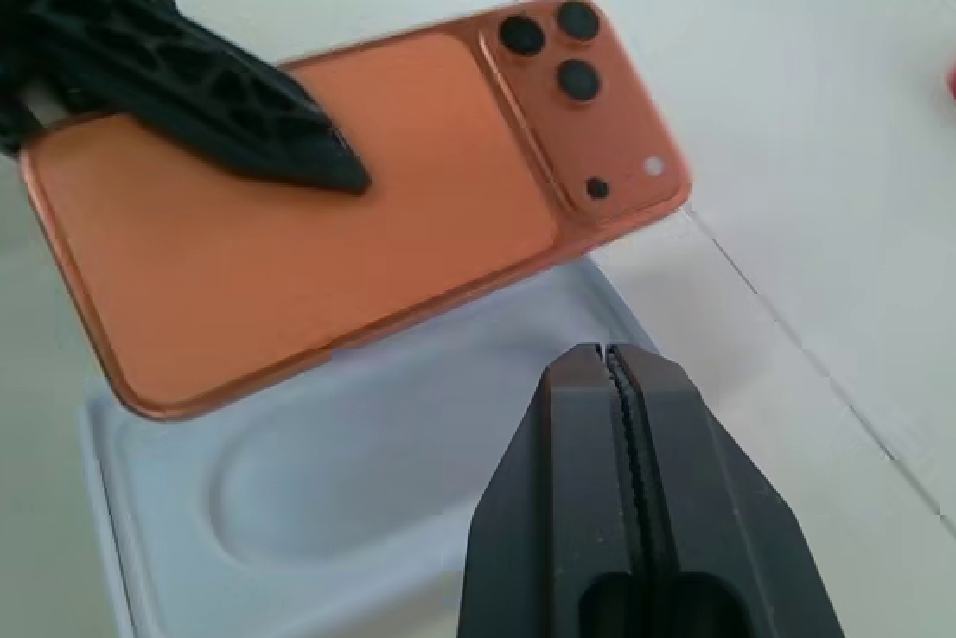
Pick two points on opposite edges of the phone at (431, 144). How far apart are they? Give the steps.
Physical size ~ 15.8 cm
Edges: (71, 294), (630, 62)
Size in pixels = sqrt((630 - 71)**2 + (294 - 62)**2) = 605 px
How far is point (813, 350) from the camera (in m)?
0.28
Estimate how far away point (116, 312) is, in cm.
14.5
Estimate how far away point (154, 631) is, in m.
0.18
